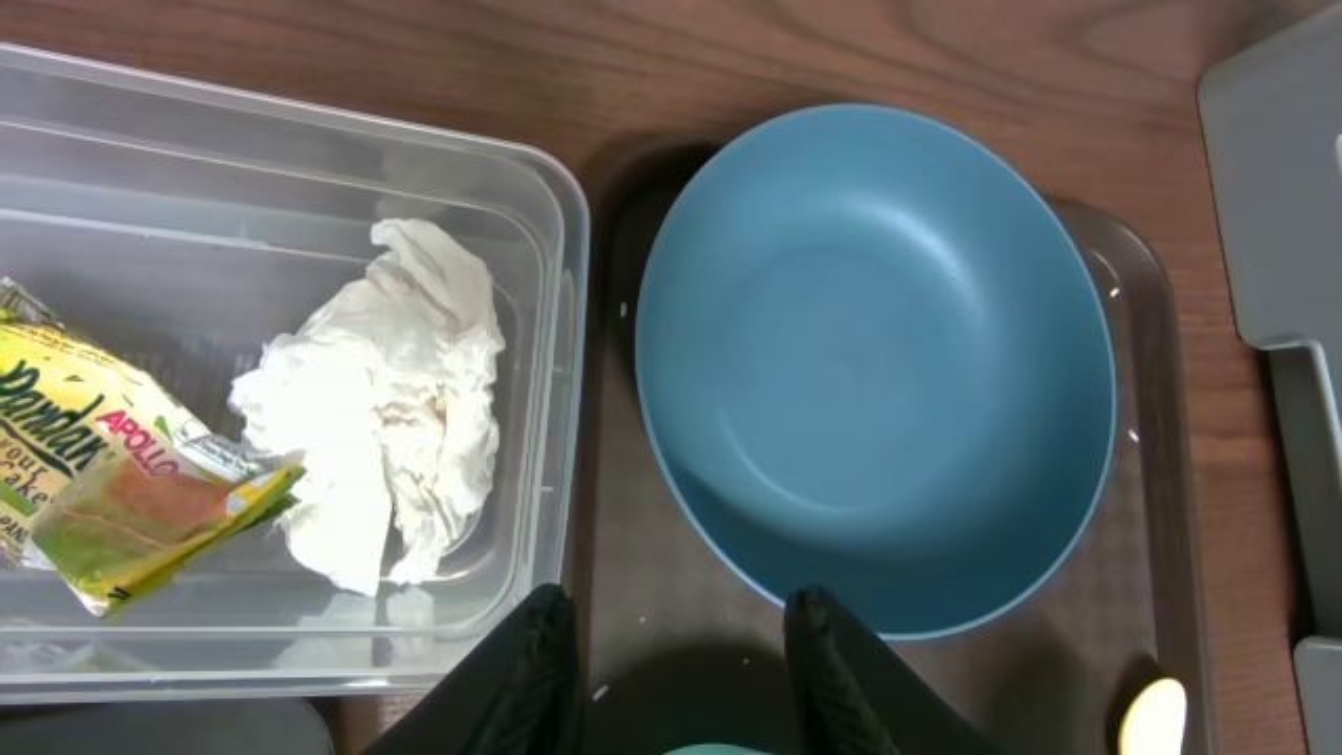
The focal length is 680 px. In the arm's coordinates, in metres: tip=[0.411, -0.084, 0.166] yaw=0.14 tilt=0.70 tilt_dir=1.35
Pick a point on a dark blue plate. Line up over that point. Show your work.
Dark blue plate: at (873, 357)
Going straight down, the gripper lands at: (545, 550)
Error right in the image ≈ 0.141 m
Error up in the image ≈ 0.082 m
Image right, in the arm's axes = (cos(yaw), sin(yaw)) = (cos(0.14), sin(0.14)) = (0.990, 0.140)
Image up, in the arm's axes = (-sin(yaw), cos(yaw)) = (-0.140, 0.990)
Move = error right × image right + error up × image up = 0.141 × (0.990, 0.140) + 0.082 × (-0.140, 0.990) = (0.128, 0.101) m
Target = tip + move = (0.411, -0.084) + (0.128, 0.101) = (0.539, 0.017) m
Distance to move = √(0.128² + 0.101²) = 0.163 m
Already lined up (within 0.02 m)? 0.163 ≥ 0.02, so no
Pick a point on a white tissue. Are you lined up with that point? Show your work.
White tissue: at (365, 397)
Going straight down, the gripper lands at: (545, 550)
Error right in the image ≈ -0.059 m
Error up in the image ≈ 0.048 m
Image right, in the arm's axes = (cos(yaw), sin(yaw)) = (cos(0.14), sin(0.14)) = (0.990, 0.140)
Image up, in the arm's axes = (-sin(yaw), cos(yaw)) = (-0.140, 0.990)
Move = error right × image right + error up × image up = -0.059 × (0.990, 0.140) + 0.048 × (-0.140, 0.990) = (-0.065, 0.039) m
Target = tip + move = (0.411, -0.084) + (-0.065, 0.039) = (0.346, -0.045) m
Distance to move = √((-0.065)² + 0.039²) = 0.076 m
Lined up (within 0.02 m)? 0.076 ≥ 0.02, so no
